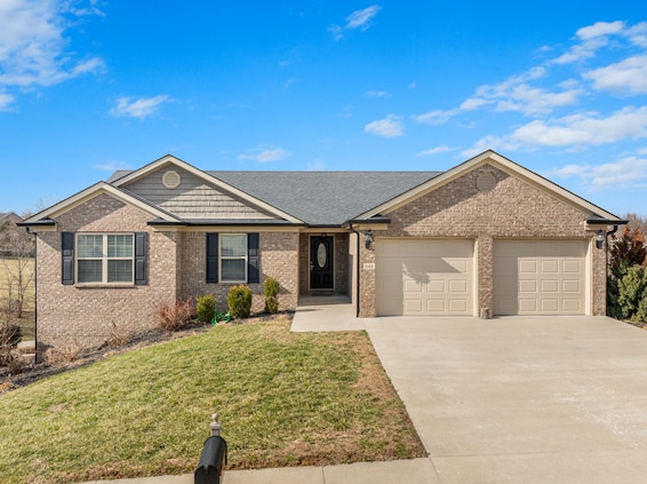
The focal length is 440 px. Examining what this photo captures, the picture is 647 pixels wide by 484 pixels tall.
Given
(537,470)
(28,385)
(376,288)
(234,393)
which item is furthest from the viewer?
(376,288)

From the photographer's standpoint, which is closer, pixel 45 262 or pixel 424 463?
pixel 424 463

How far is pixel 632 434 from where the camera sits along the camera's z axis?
19.3 feet

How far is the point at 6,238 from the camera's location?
3268 cm

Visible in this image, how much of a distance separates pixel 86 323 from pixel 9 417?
646 cm

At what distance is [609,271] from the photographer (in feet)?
48.0

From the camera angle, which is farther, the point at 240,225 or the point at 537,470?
the point at 240,225

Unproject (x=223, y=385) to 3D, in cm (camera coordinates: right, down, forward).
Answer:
(-178, 255, 795)

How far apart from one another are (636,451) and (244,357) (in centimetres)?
688

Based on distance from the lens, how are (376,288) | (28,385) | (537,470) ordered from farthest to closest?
(376,288) > (28,385) > (537,470)

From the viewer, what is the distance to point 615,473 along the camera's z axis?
494cm

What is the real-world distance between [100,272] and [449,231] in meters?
10.9

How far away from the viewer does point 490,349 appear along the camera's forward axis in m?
9.95

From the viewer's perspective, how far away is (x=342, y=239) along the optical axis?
57.1 feet

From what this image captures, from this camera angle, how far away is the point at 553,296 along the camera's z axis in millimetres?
13546

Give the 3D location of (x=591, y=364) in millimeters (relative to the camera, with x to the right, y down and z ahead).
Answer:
(5433, 2478, 8918)

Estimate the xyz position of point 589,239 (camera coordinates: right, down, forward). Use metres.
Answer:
(8.07, -0.07, 13.34)

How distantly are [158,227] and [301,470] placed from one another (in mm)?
10599

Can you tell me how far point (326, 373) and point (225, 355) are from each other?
8.78ft

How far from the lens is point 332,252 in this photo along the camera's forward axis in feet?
57.7

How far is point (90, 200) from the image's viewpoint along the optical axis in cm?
1386

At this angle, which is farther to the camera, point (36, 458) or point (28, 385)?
point (28, 385)

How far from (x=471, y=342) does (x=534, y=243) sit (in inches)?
189
